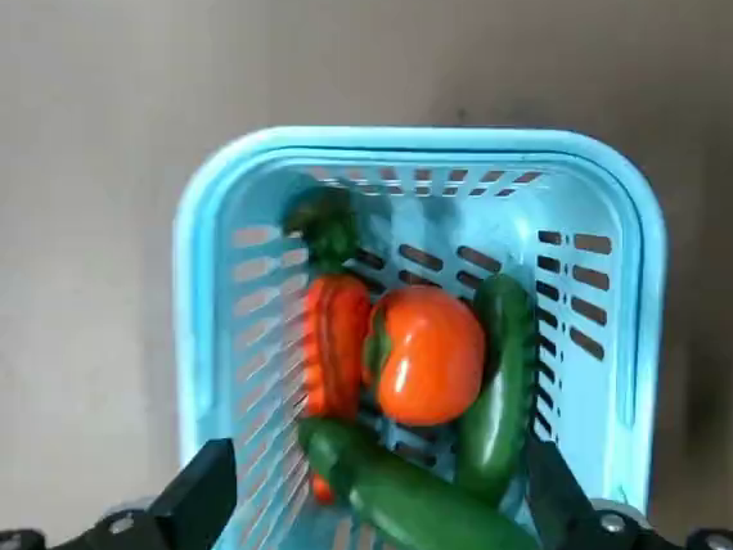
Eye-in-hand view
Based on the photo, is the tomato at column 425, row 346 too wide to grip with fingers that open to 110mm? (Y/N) N.
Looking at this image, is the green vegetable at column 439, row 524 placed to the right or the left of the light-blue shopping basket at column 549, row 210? Left.
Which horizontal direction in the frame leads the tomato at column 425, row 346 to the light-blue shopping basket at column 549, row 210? Right.
